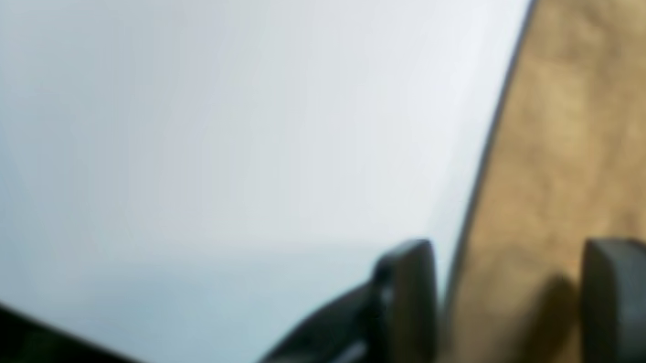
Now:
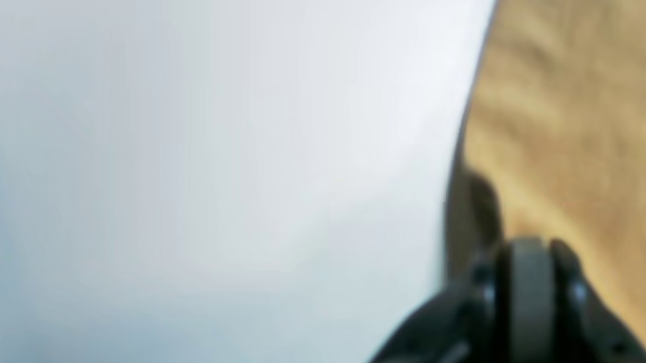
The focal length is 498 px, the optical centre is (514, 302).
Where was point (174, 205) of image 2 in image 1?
[183, 47]
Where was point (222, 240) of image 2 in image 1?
[238, 99]
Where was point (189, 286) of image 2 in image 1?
[192, 151]
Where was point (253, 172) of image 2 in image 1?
[285, 20]
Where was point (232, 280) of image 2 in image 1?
[245, 151]
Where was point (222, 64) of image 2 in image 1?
out of view
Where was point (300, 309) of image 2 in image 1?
[324, 199]
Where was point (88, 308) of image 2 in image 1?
[65, 160]
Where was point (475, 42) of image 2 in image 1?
out of view
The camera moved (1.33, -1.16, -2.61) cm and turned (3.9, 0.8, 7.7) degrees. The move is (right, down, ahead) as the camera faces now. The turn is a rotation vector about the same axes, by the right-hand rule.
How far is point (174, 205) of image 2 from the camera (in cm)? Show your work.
Match in image 1: (183, 47)
Lens distortion: small
Corrected for the turn = (183, 47) rotated by (-3.9, -0.8, -7.7) degrees = (154, 132)
Disparity in y = 132 - 205 = -73 px
Pixels from centre = 132 - 302 = -170 px
Depth = (focal length * move down - pixels from centre * move ahead) / disparity = (498 * (-1.16) - (-170) * (-2.61)) / (-73) = (-577.68 - 443.7) / (-73) = -1021.38 / (-73) = 14.0 cm
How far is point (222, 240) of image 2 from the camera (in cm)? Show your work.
Match in image 1: (238, 99)
Lens distortion: small
Corrected for the turn = (238, 99) rotated by (-3.9, -0.8, -7.7) degrees = (213, 174)
Disparity in y = 174 - 240 = -66 px
Pixels from centre = 174 - 302 = -128 px
Depth = (focal length * move down - pixels from centre * move ahead) / disparity = (498 * (-1.16) - (-128) * (-2.61)) / (-66) = (-577.68 - 334.08) / (-66) = -911.76 / (-66) = 13.8 cm
